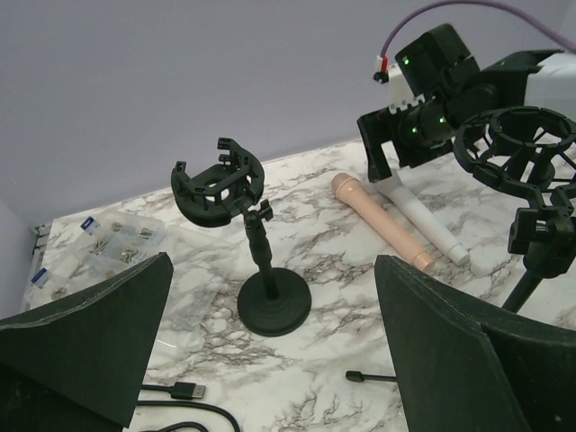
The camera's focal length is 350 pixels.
> Estimate how far from the lens the surface at column 2, row 306 is.
roughly 56.4 centimeters
> Is the surface at column 42, row 380 nearer to the point the photo was taken from than the surface at column 151, row 403? (yes/no)
yes
> So how far is the surface at column 42, row 22 from the surface at column 267, row 379?
roughly 58.5 centimeters
> need distance the surface at column 2, row 306 to the surface at column 162, row 98
roughly 43.2 centimeters
